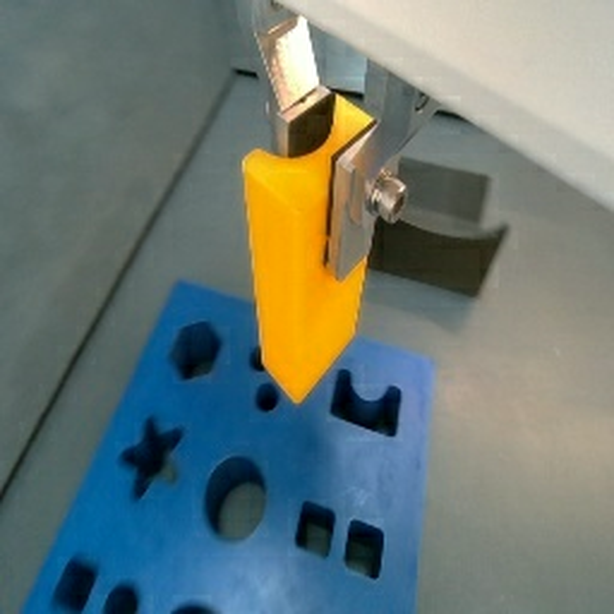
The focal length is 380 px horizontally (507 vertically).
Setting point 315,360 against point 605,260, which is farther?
point 605,260

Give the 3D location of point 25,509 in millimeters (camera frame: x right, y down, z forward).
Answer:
(-223, 122, 302)

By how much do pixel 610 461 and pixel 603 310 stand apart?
0.408 feet

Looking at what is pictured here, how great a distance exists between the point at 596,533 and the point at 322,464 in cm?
21.8

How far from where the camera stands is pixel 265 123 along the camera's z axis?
1.721ft

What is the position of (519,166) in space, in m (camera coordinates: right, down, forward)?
(0.279, -0.137, 0.474)

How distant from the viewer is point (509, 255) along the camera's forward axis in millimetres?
410

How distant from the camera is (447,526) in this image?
0.291m

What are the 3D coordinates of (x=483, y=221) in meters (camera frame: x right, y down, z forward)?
(0.212, -0.076, 0.432)

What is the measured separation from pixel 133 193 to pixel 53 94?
0.108 m

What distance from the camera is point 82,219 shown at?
0.355 metres

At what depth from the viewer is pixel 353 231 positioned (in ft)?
0.439

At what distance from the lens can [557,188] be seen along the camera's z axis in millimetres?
455

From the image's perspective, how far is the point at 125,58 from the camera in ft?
1.248

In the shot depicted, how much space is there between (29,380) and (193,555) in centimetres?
19.9

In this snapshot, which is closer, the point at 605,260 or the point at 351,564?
the point at 351,564

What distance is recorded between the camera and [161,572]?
23.6 centimetres

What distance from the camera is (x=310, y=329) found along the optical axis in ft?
0.542

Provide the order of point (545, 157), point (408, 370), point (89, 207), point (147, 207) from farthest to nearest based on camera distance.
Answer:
point (147, 207) → point (89, 207) → point (408, 370) → point (545, 157)

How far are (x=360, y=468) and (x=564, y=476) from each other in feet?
0.595

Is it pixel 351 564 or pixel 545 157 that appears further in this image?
pixel 351 564

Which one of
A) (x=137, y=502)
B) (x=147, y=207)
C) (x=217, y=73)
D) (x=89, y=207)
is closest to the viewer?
(x=137, y=502)

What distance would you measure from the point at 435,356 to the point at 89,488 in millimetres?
299
